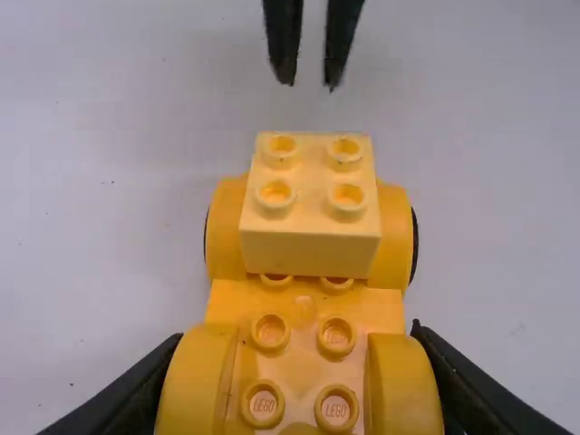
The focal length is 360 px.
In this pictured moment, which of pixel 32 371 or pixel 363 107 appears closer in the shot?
pixel 32 371

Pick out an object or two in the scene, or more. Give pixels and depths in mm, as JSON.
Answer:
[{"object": "pale yellow block", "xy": [312, 205], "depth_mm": 84}]

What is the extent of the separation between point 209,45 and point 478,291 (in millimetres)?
187

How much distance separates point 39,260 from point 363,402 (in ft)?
0.379

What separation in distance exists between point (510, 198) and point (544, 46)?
0.441ft

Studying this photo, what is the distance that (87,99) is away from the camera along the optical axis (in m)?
0.172

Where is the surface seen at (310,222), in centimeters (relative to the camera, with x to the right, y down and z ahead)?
(0.3, 0.0, 8.1)

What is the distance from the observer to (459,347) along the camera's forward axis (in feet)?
0.351

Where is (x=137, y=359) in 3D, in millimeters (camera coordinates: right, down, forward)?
(-47, 41, 103)

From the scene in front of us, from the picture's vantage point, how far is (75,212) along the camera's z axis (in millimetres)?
133

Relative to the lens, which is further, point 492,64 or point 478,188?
point 492,64

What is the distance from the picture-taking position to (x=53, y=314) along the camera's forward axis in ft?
0.361

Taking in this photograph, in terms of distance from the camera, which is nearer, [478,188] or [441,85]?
[478,188]

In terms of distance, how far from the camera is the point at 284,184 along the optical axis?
8.5 centimetres

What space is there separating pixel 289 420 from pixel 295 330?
0.78 inches

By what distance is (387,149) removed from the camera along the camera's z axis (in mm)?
156

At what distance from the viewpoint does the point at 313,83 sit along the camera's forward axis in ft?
0.601

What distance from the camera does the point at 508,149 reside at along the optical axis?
158 mm
